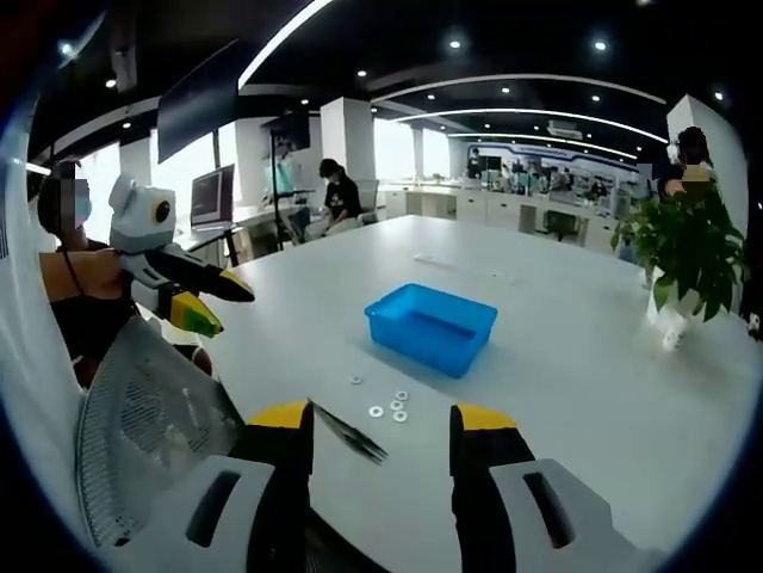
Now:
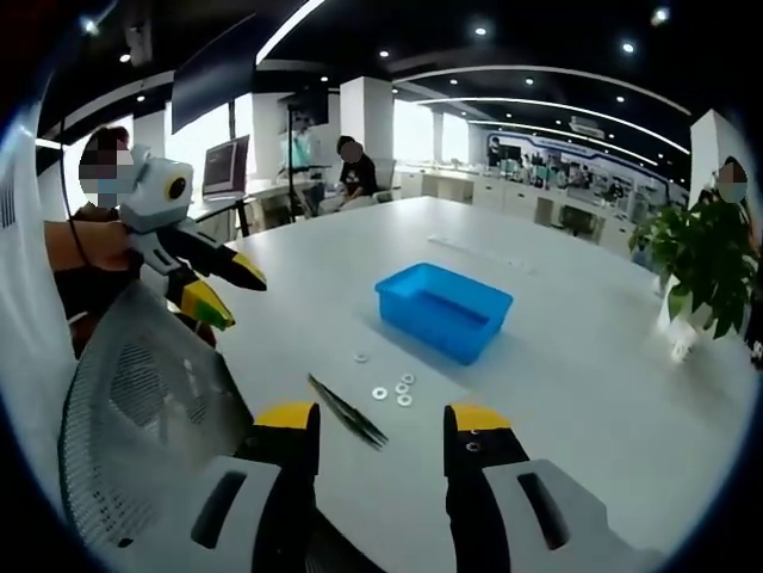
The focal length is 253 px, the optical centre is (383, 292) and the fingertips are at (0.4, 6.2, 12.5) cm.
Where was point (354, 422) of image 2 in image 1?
[354, 440]
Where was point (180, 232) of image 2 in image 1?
[168, 254]
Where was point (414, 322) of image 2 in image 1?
[405, 343]
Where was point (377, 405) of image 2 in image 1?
[374, 422]
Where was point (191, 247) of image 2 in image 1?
[180, 269]
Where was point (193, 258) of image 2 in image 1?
[183, 280]
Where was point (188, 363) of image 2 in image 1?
[188, 393]
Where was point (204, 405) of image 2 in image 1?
[206, 436]
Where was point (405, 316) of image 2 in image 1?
[396, 338]
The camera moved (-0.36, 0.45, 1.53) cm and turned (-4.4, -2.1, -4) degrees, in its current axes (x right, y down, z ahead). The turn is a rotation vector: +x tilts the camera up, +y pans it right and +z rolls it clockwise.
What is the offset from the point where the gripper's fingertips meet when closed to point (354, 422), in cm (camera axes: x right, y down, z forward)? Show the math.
In image 1: (354, 440)
Lens distortion: too large to triangulate
Estimated depth ~ 22.7 cm
Right of the camera ~ -2.8 cm
Down from the camera ~ 12.9 cm
Offset = (right, down, depth) - fingertips = (-2.8, 12.9, 22.7) - (0.4, 6.2, 12.5) = (-3.2, 6.7, 10.2) cm
Between the fingers? no
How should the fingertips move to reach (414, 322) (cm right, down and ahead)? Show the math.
In image 1: (405, 343)
Lens distortion: small
With the camera's turn undone = (405, 343) rotated by (4.4, 2.1, 4) degrees = (411, 325)
Parallax in x = 411 - 414 = -3 px, too small to triangulate
Estimated depth ~ 33.1 cm
Right of the camera = (x - centre x) * depth / focal length = (414 - 383) * 33.1 / 253 = 4.1 cm
Down from the camera = (y - centre y) * depth / focal length = (322 - 292) * 33.1 / 253 = 3.9 cm
Offset = (right, down, depth) - fingertips = (4.1, 3.9, 33.1) - (0.4, 6.2, 12.5) = (3.7, -2.3, 20.6) cm
Between the fingers? no
